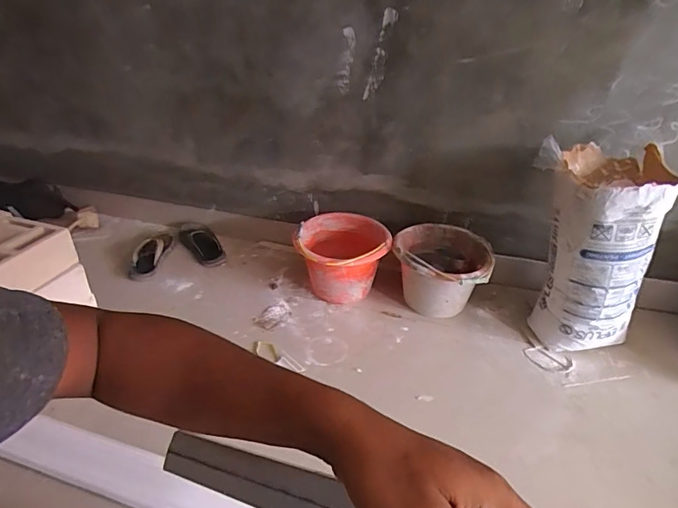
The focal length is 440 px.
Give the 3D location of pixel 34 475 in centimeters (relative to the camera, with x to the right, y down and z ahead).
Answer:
(-60.9, 44.2, 87.0)

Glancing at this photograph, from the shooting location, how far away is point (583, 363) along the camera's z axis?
117.8cm

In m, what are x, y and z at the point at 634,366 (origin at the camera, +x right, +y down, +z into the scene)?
(0.818, 0.311, 1.204)

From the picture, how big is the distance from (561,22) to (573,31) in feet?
0.121

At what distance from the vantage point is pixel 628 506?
0.861 m

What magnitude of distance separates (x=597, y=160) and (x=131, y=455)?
1288 millimetres

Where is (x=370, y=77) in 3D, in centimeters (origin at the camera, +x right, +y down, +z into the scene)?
(9.4, -52.3, 128.6)

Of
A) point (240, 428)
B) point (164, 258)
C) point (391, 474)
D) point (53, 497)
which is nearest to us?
point (391, 474)

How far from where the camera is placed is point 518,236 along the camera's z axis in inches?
53.71

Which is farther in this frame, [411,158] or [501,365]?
[411,158]

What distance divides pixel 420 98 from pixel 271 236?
761mm

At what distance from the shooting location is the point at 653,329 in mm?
1314

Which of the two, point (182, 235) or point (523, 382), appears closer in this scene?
point (523, 382)

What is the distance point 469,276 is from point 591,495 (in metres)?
0.543

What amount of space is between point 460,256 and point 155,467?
3.237ft

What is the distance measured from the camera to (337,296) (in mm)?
1351

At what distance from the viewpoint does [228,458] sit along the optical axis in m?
0.357

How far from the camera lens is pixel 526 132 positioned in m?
1.230

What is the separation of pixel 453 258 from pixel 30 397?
1217 millimetres

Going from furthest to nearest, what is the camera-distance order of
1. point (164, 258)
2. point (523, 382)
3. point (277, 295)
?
point (164, 258) → point (277, 295) → point (523, 382)

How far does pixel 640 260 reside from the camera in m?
1.061

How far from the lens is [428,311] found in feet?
4.264

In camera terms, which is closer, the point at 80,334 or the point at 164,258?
the point at 80,334
